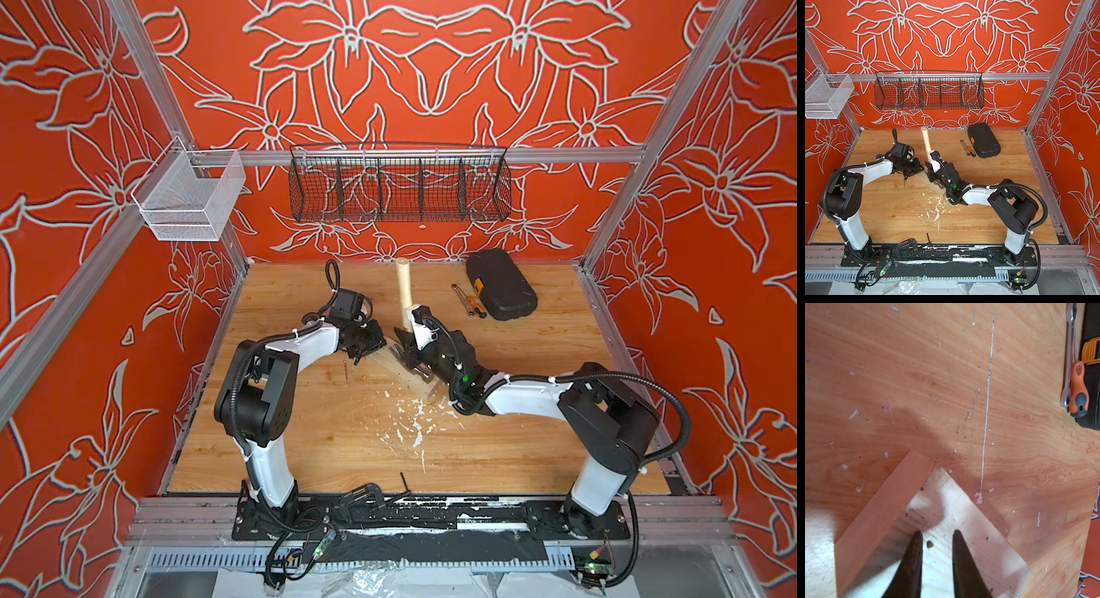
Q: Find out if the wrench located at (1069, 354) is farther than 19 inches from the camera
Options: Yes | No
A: No
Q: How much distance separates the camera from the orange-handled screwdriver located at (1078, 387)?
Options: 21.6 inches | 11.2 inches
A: 11.2 inches
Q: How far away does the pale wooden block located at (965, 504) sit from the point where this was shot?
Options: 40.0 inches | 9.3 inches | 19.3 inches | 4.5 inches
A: 4.5 inches
